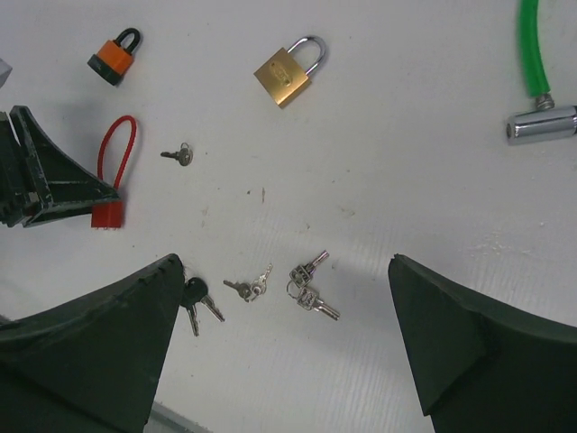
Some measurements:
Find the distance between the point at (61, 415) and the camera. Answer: 7.3 centimetres.
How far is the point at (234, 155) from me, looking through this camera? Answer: 36.2 centimetres.
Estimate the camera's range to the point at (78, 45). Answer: 47.2 centimetres.
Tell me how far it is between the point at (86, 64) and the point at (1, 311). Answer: 34.5 centimetres.
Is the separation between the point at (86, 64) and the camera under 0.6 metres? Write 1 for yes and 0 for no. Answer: 1
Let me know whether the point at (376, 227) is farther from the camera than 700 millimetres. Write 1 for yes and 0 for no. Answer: 0
